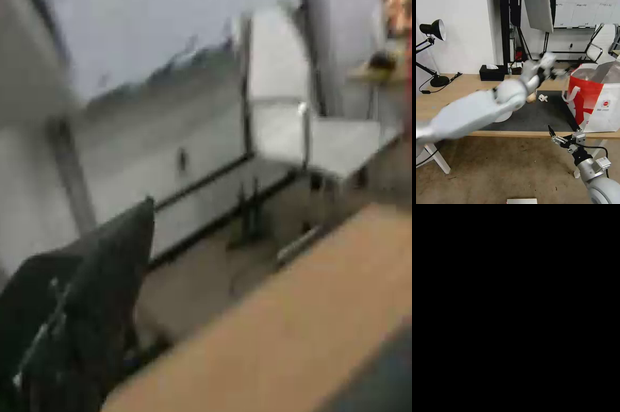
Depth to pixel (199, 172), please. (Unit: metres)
3.27 m

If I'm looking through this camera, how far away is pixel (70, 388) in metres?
0.09 m

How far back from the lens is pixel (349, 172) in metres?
2.05 m

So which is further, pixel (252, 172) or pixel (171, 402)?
pixel (252, 172)

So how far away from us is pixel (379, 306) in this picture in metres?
0.65 m

